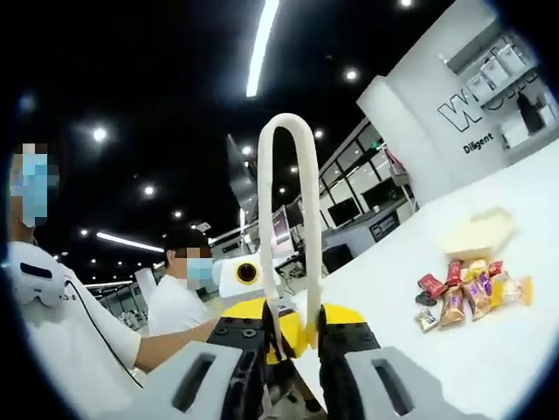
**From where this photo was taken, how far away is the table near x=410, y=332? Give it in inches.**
7.3

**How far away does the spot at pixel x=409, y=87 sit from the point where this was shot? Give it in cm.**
177.6

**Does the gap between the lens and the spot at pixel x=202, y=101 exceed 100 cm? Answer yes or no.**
yes

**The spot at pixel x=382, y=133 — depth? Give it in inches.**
95.2

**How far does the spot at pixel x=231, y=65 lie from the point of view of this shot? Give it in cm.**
147.8

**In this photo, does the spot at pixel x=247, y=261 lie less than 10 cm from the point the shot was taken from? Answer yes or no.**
no

